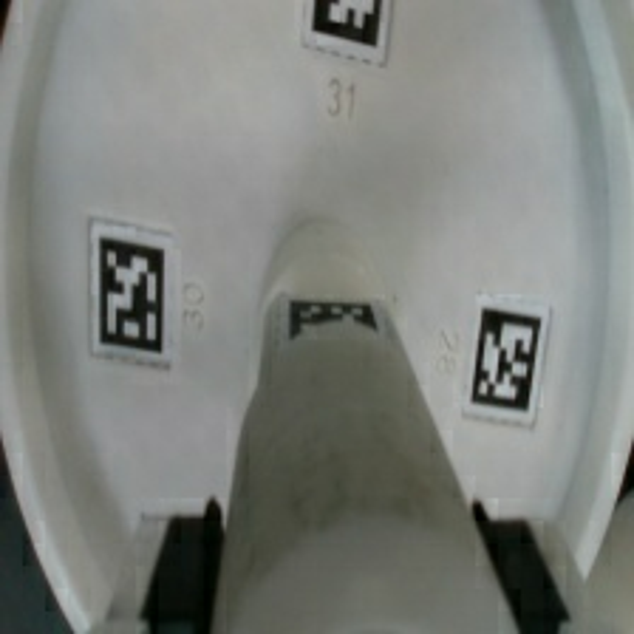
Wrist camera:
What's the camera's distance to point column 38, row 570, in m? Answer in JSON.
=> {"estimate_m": 0.167}
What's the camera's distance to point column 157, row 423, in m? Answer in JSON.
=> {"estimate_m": 0.154}
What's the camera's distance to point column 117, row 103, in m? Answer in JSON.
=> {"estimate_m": 0.136}
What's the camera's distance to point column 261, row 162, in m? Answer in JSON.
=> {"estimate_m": 0.140}
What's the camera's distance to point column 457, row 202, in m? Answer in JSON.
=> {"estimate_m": 0.143}
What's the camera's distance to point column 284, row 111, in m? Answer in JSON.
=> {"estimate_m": 0.138}
